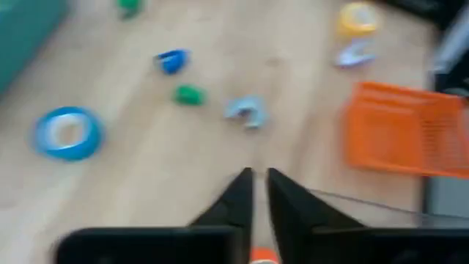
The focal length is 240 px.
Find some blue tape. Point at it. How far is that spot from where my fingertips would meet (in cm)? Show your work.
Where the fingertips would meet: pixel (258, 175), depth ≈ 11.0 cm
Blue tape: pixel (77, 151), depth ≈ 26.2 cm
Forward = object depth − fingertip depth = 26.2 − 11.0 = 15.2 cm
Right of the fingertips ≈ -18.7 cm
Down from the fingertips ≈ 0.0 cm
Total distance = √(forward² + right² + down²) = √(15.2² + (-18.7)² + 0.0²) = 24.1 cm
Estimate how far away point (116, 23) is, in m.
0.348
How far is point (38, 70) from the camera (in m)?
0.309
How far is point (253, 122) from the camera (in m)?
0.305
